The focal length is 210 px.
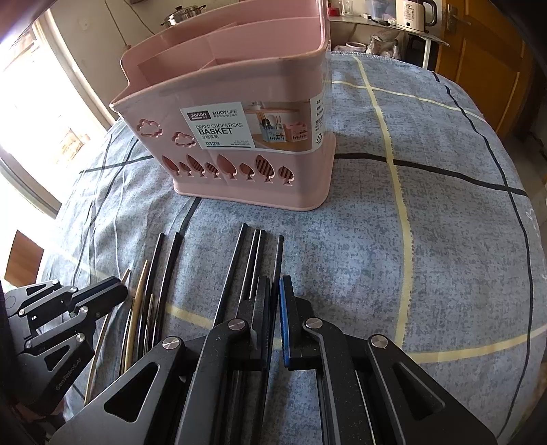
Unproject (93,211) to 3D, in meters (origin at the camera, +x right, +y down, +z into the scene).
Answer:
(-0.248, -0.026, 0.212)

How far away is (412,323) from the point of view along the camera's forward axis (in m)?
0.100

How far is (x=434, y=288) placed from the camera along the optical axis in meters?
0.105

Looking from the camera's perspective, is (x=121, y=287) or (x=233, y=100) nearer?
(x=233, y=100)

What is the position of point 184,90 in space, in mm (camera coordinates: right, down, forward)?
(-44, -69, 81)

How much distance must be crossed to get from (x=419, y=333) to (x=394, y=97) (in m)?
0.271

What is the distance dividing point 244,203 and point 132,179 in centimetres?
16.6

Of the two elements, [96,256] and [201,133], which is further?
[96,256]

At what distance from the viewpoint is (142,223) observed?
6.93 inches

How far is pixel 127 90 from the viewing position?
0.105 metres

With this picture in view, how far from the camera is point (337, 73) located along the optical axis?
0.246 metres

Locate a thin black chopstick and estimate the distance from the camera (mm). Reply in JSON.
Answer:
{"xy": [279, 253], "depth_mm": 140}

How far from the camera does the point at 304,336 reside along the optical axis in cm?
7.6

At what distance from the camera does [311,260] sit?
133 mm

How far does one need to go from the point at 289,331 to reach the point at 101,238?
0.231 meters

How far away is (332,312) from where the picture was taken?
0.116 m

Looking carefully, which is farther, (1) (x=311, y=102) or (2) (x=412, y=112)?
(2) (x=412, y=112)

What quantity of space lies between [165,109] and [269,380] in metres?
0.171
